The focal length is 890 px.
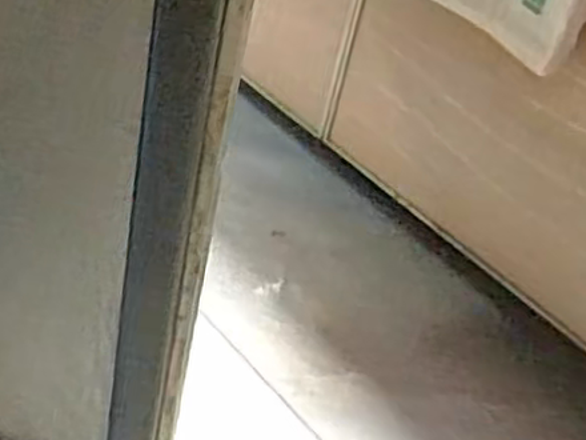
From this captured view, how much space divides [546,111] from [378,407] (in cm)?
34.3

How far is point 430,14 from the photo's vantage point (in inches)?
35.87

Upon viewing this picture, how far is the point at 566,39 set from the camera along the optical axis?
0.757 metres

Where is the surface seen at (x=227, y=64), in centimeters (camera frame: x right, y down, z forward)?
(-2.7, -6.3, 35.7)

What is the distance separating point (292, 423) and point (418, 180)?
288 mm

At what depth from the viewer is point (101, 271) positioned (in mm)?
437

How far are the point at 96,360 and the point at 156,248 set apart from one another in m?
0.096

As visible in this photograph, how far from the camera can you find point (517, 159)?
0.901 metres

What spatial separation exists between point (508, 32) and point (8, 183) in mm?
510

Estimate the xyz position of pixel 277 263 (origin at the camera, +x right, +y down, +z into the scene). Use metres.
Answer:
(-0.020, 0.048, 1.038)

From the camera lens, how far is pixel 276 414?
89.8 centimetres

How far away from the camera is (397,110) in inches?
38.64

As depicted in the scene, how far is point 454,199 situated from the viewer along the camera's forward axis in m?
0.954

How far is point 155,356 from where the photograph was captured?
451 mm

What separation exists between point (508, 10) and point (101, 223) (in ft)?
1.630

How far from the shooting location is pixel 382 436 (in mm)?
918

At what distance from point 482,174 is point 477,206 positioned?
3.4cm

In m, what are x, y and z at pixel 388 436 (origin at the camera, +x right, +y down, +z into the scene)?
(0.091, 0.212, 0.923)
